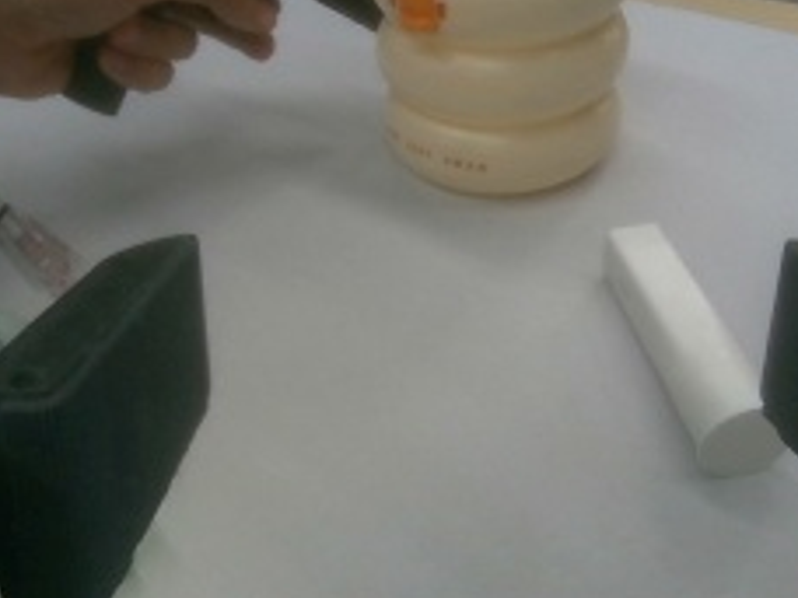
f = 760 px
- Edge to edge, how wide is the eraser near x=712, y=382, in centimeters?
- about 2.1 centimeters
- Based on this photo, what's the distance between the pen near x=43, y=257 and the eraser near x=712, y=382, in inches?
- about 9.8 inches
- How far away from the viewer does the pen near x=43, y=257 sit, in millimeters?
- about 300 millimeters
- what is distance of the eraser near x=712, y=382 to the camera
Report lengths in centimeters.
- about 20.2 centimeters
